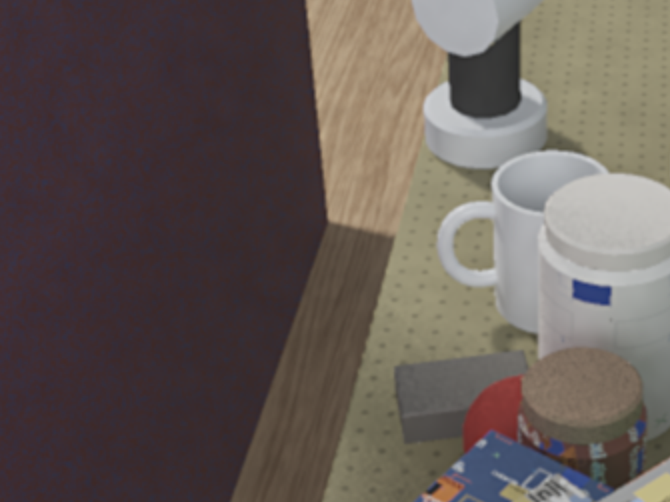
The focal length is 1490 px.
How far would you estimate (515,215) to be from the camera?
0.905 m

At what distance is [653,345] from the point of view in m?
0.809

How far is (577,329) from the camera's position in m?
0.809

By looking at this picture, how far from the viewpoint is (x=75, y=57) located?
50.63 inches

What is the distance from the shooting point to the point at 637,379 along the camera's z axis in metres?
0.713

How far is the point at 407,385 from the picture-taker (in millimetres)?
883

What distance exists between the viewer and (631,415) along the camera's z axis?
2.293 ft

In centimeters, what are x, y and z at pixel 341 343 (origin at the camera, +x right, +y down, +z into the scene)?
(0.9, 12.7, 207.7)

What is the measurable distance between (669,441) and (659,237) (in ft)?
0.466

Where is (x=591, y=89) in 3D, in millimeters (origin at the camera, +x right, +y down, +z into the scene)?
(209, -132, 1200)

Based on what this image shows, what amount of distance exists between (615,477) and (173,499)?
38.17 inches

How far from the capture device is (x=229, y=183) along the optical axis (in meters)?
1.767
